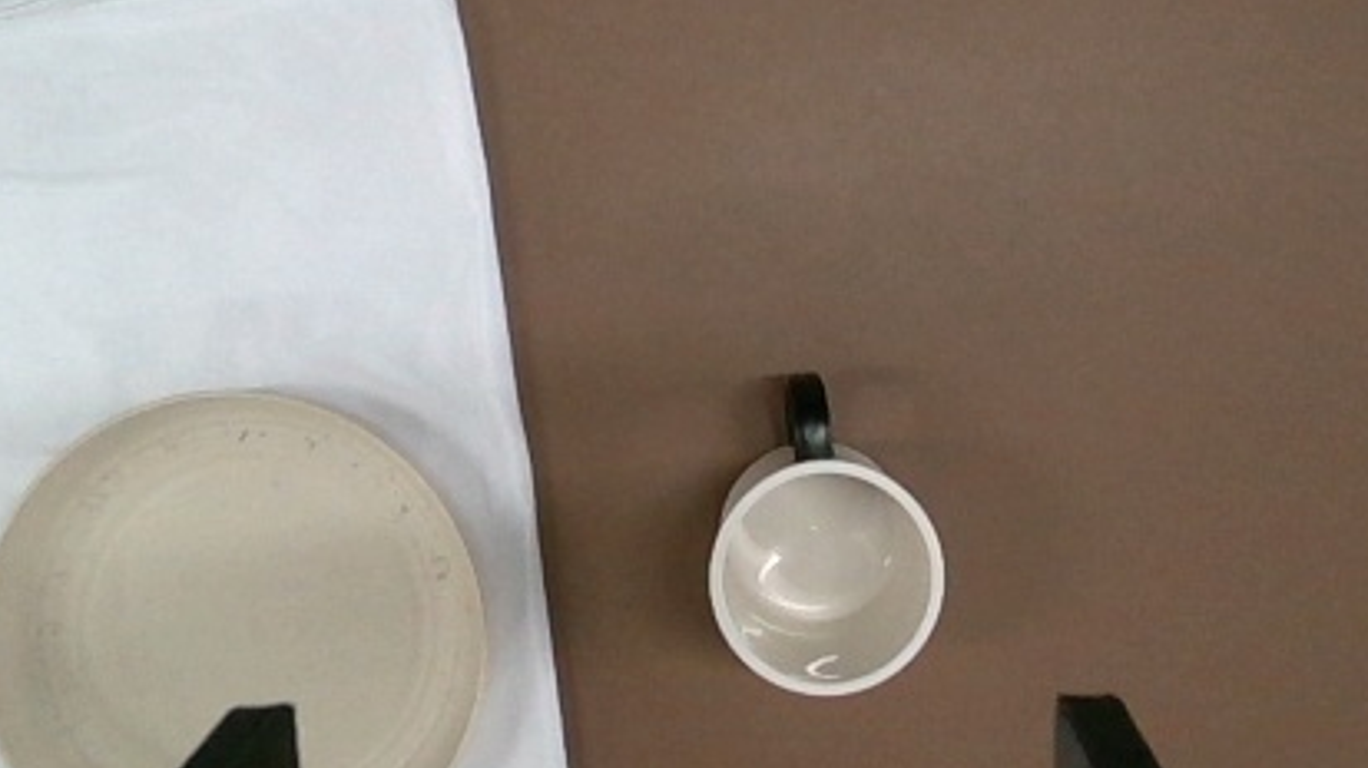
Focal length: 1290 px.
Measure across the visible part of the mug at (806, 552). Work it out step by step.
Actual size ≈ 10.2 cm
Edge pixels: (746, 478), (902, 671)
Size in pixels = √((902 − 746)² + (671 − 478)²) = 248 px
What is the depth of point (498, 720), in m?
0.592
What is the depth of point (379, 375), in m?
0.590
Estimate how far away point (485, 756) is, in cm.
59.2
